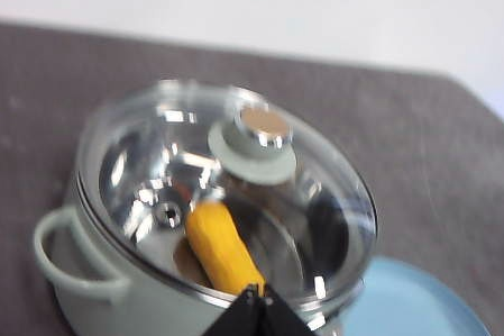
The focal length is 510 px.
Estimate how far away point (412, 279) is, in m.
0.573
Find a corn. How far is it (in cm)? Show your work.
Pixel: (220, 247)
Edge pixels: (199, 262), (242, 240)
Size in the image = √((242 - 199)² + (262 - 240)²) = 48 px
Actual size ≈ 4.0 cm
Depth = focal length × actual size / size in the image = 510 × 4.0 / 48 = 42.5 cm
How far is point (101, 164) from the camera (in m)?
0.374
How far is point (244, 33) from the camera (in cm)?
88.8
